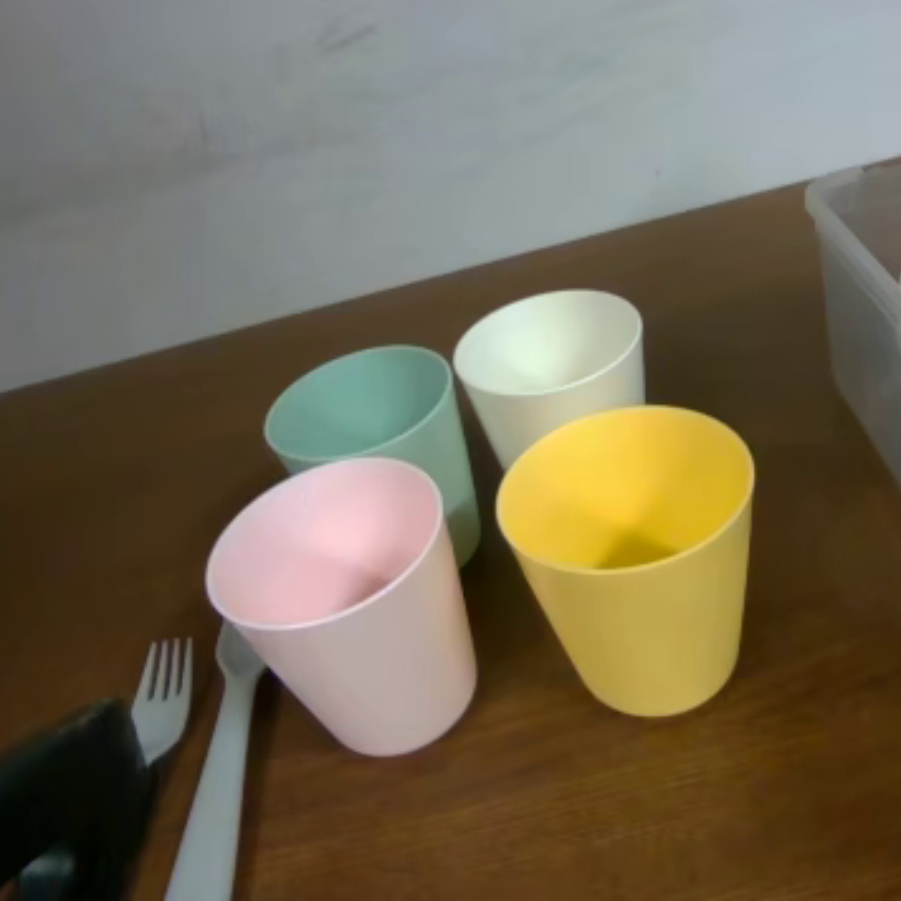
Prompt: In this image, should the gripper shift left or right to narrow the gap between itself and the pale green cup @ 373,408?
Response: Left.

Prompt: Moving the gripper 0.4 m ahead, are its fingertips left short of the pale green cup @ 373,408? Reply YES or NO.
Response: NO.

